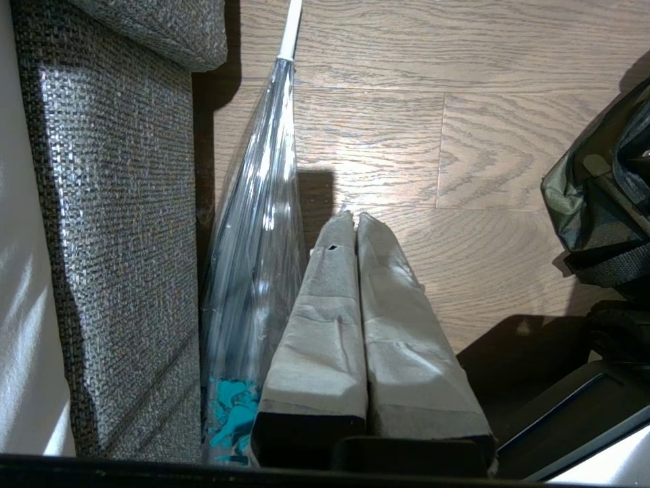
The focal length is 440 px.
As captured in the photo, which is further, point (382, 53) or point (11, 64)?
point (382, 53)

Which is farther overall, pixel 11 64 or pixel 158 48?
pixel 158 48

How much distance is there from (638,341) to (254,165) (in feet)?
1.455

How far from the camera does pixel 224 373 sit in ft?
1.615

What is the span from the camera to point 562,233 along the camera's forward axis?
530 millimetres

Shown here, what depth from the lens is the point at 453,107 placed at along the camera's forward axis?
515mm

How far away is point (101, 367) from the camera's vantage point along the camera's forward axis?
0.808ft

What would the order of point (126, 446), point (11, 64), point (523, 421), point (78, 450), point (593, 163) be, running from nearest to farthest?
point (11, 64) < point (78, 450) < point (126, 446) < point (523, 421) < point (593, 163)

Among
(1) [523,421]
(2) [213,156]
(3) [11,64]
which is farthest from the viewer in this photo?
(2) [213,156]

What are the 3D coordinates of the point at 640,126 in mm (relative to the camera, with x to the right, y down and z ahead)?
(307, -115, 435)

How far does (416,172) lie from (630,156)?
210mm

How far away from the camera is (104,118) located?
23.9 cm

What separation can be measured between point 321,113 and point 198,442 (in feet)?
1.284

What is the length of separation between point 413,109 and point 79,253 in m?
0.404

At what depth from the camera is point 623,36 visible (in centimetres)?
50.0

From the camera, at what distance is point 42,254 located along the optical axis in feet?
0.670

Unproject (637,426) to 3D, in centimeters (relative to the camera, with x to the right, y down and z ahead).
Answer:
(21.5, 12.6, 30.4)

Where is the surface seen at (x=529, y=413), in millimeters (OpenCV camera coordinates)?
(177, 148, 381)

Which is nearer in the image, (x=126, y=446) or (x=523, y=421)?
(x=126, y=446)

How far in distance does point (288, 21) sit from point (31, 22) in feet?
1.103

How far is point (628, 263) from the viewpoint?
444 millimetres

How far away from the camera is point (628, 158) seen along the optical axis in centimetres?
41.7

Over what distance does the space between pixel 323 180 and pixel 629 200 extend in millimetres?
315
